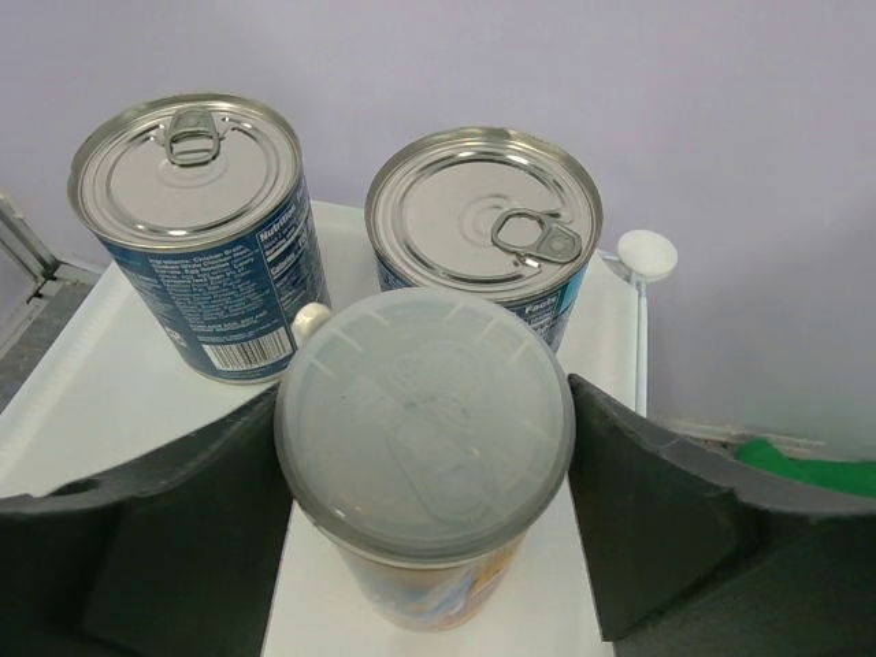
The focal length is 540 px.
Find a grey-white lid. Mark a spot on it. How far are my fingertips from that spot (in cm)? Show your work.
Where the fingertips would meet: pixel (431, 390), depth ≈ 14.9 cm
Grey-white lid: pixel (184, 170), depth ≈ 20.8 cm
Forward = object depth − fingertip depth = 20.8 − 14.9 = 5.9 cm
Right of the fingertips ≈ -9.8 cm
Down from the fingertips ≈ -7.9 cm
Straight-line distance = √(forward² + right² + down²) = √(5.9² + (-9.8)² + (-7.9)²) = 13.9 cm
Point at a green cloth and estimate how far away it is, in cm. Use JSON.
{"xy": [838, 475], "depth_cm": 55.5}
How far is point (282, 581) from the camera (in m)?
0.225
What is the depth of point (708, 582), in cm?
6.5
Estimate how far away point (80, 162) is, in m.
0.201
